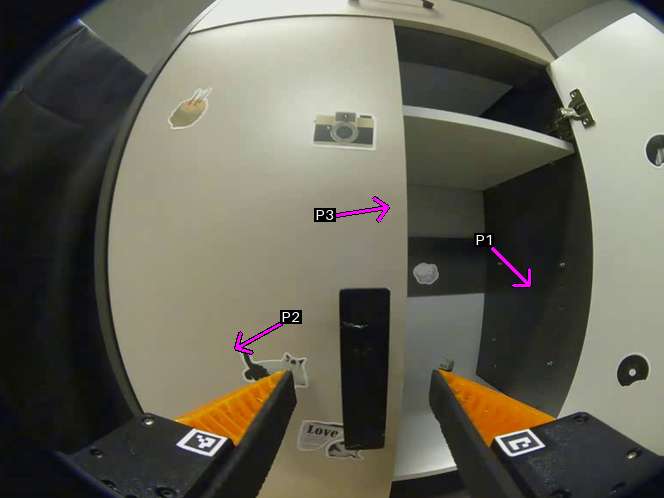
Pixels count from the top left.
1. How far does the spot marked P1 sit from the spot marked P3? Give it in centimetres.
~29.0 cm
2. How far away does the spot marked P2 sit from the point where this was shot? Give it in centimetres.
~17.9 cm
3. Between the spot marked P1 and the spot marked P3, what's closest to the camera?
the spot marked P3
